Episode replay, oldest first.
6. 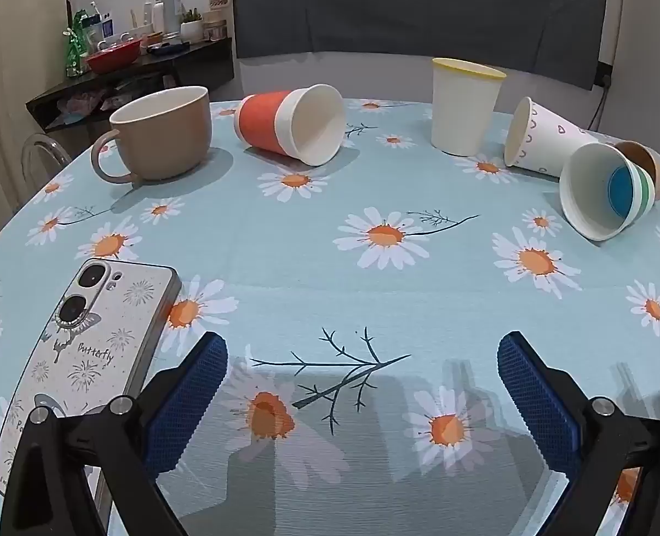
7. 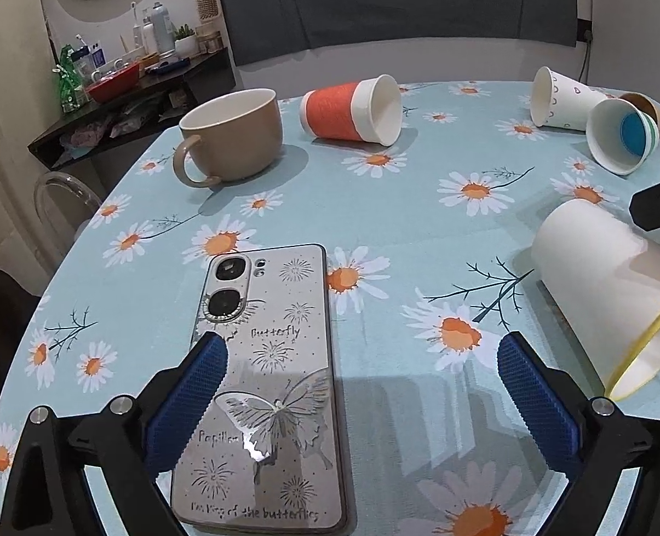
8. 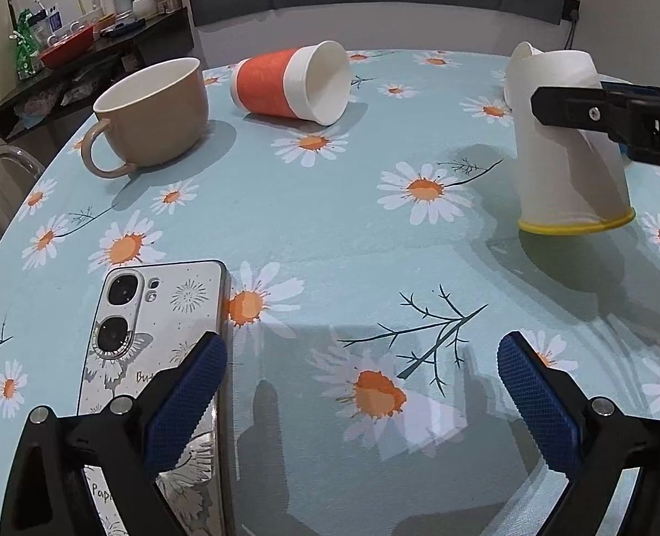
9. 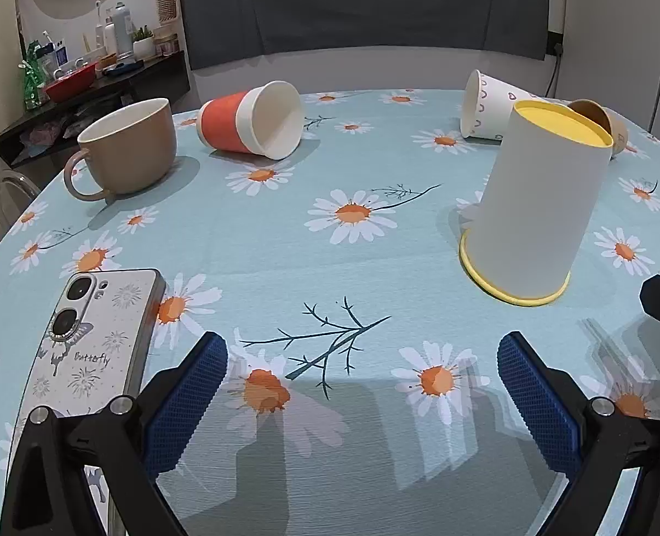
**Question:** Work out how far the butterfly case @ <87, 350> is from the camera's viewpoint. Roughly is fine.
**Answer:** approximately 140 mm

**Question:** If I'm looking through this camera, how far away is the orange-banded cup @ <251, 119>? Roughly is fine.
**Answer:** approximately 247 mm

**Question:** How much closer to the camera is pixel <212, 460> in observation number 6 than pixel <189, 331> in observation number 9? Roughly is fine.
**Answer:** 48 mm

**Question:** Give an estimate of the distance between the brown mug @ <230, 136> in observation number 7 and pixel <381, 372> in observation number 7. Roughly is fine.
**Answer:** approximately 222 mm

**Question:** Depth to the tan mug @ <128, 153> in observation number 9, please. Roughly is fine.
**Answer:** approximately 239 mm

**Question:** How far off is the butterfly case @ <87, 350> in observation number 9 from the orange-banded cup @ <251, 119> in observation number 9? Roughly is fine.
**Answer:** approximately 205 mm

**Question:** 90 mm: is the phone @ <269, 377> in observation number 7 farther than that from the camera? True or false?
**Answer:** true

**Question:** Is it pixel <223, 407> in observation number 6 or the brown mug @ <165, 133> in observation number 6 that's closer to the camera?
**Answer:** pixel <223, 407> in observation number 6

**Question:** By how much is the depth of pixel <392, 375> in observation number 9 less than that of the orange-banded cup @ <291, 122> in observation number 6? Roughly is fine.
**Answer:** 103 mm

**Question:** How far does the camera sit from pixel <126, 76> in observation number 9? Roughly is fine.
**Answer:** approximately 605 mm

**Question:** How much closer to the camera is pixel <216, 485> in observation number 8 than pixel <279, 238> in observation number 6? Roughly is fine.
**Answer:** 113 mm

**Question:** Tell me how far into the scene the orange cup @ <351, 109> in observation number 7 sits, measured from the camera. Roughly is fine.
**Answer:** approximately 283 mm

